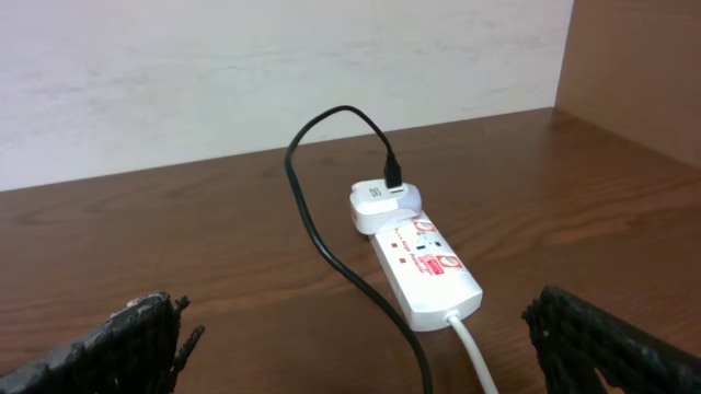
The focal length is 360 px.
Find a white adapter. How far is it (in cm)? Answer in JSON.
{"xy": [386, 208], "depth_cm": 34.1}
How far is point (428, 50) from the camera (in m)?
0.588
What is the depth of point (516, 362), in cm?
25.3
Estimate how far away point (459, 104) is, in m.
0.649
